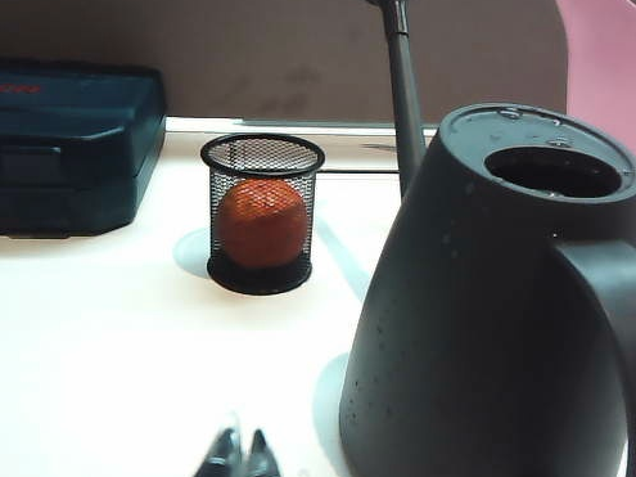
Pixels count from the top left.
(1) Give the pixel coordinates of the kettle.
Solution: x=492, y=320
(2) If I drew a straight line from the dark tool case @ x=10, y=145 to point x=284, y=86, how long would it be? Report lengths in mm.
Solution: 364
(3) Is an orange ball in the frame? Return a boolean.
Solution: true
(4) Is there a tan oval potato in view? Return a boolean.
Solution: false
